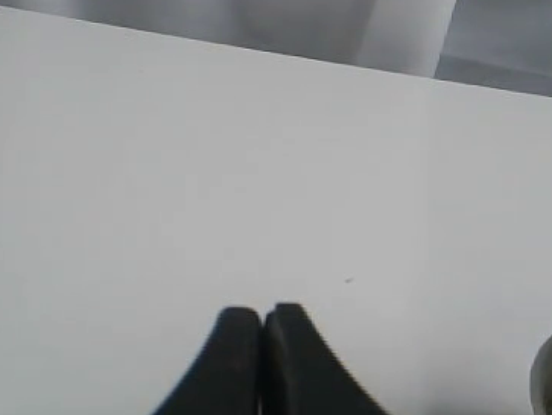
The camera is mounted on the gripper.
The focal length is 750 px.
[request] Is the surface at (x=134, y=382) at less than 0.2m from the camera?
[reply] no
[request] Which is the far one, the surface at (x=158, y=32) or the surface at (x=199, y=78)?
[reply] surface at (x=158, y=32)
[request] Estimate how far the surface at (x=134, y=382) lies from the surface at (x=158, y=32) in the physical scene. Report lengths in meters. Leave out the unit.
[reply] 0.435
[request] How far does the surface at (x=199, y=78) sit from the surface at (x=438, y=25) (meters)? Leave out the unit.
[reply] 0.223
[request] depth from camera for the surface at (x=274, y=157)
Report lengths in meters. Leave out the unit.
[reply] 0.512
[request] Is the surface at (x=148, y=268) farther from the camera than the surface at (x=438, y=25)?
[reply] no
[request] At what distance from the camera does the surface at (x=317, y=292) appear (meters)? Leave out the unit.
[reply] 0.407
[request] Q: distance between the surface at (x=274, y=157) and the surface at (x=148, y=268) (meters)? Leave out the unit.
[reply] 0.144
